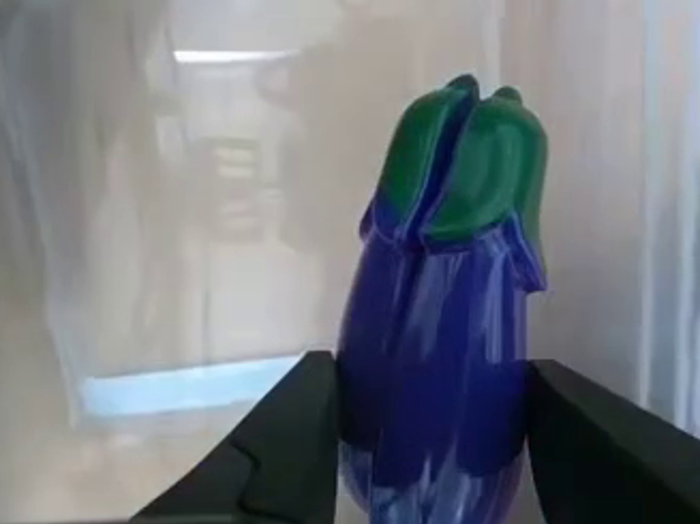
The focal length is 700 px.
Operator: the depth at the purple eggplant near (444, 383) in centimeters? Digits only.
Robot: 9.6
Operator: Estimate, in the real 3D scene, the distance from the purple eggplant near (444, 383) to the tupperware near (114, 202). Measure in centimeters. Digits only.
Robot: 11.7
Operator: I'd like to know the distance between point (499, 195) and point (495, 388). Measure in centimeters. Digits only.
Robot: 2.7
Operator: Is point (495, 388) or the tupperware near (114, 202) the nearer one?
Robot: point (495, 388)
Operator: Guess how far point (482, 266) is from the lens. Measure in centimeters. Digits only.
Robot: 9.3
